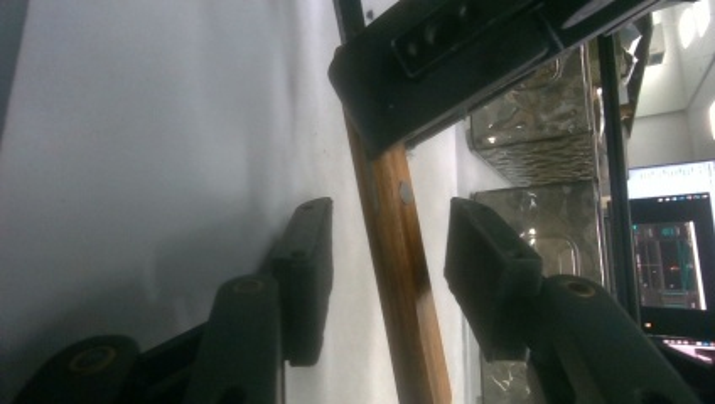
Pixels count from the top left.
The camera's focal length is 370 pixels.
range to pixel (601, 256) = 0.206 meters
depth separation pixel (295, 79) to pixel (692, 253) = 1.205 meters
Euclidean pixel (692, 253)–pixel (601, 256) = 1.558 meters
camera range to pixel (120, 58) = 0.072 meters
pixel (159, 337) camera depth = 0.074 meters
